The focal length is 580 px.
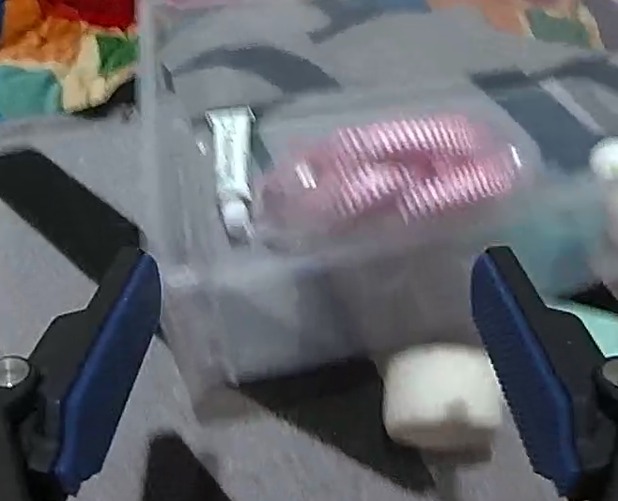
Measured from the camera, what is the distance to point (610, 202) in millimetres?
182

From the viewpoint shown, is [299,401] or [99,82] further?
[99,82]

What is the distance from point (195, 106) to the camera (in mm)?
293

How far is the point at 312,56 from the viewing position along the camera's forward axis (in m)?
0.285

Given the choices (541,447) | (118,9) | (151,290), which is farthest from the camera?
(118,9)

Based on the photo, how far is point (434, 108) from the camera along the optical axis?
31.6 cm

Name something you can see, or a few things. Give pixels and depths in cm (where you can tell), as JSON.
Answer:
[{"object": "clear plastic bin", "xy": [168, 68]}, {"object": "teal ring", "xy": [544, 246]}, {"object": "white ointment tube", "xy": [231, 161], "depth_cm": 26.3}, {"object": "white tape roll", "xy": [440, 401], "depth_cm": 17.1}]

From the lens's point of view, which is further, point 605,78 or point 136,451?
point 605,78

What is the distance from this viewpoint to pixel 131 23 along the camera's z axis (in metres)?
0.622

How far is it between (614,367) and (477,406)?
0.316ft

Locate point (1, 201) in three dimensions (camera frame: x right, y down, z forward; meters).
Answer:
(-0.153, -0.017, 0.259)

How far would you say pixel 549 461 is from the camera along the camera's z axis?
0.072 meters

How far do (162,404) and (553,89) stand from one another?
288mm

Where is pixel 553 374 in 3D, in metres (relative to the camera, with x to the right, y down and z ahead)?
(0.035, 0.020, 0.078)

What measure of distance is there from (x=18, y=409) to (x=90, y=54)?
566 millimetres

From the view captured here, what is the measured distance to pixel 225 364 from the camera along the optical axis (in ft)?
0.634

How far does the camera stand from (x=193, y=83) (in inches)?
11.00

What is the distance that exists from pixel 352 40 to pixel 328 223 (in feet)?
0.521
